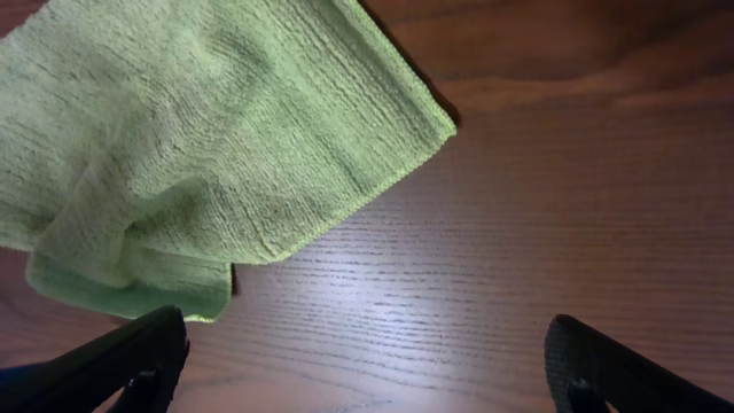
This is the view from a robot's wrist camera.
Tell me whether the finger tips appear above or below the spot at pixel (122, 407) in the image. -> above
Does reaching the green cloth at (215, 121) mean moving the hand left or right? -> left
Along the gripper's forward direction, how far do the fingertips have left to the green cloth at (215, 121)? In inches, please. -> approximately 5.8 in
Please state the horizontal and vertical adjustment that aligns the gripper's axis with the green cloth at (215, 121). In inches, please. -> left: 3.5 in, up: 1.0 in
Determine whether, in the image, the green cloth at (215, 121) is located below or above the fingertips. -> above
